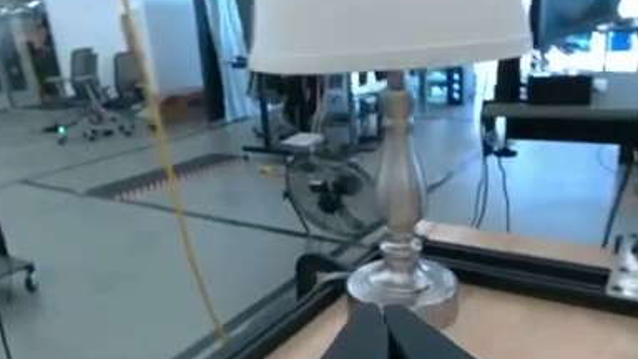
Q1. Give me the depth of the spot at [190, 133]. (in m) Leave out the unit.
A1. 5.88

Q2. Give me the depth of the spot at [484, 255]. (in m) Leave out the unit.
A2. 0.69

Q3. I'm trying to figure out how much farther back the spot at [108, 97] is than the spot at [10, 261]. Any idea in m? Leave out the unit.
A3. 3.22

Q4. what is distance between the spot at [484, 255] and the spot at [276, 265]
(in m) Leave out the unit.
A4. 2.18

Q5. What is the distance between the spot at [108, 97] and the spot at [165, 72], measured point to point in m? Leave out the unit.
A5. 0.69

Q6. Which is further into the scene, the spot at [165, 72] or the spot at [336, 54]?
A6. spot at [165, 72]

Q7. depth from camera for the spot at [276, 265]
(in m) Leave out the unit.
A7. 2.79

